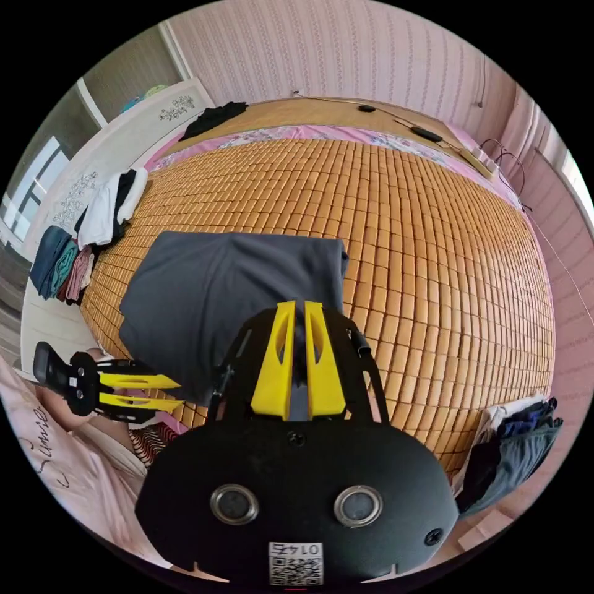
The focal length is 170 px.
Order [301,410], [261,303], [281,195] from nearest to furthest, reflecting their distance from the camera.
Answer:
[301,410] < [261,303] < [281,195]

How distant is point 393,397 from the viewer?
0.195 m

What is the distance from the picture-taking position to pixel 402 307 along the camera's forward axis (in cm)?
23.0

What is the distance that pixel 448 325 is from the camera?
0.687 feet

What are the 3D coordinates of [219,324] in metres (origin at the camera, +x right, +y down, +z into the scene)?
(-0.123, 0.036, 0.260)

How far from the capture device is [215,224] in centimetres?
34.4

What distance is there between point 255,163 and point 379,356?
571 mm

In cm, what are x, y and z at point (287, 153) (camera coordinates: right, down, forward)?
(-2.8, -44.7, 40.6)

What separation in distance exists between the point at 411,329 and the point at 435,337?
0.045 m

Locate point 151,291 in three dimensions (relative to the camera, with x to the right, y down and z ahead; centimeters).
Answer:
(-32.3, -2.3, 30.6)

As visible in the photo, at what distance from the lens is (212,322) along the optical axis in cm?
26.4

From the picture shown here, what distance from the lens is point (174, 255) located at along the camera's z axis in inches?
12.93

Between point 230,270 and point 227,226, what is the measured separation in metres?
0.119

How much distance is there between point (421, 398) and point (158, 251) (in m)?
0.596

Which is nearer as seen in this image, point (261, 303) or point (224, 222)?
point (261, 303)

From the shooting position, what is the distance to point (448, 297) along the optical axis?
223mm

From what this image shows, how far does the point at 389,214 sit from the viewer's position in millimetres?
290

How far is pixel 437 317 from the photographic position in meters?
0.217

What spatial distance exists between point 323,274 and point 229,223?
245 millimetres

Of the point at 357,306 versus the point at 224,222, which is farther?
the point at 224,222

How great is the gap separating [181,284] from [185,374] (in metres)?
0.170

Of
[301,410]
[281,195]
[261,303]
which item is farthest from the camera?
[281,195]

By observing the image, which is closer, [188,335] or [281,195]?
[188,335]
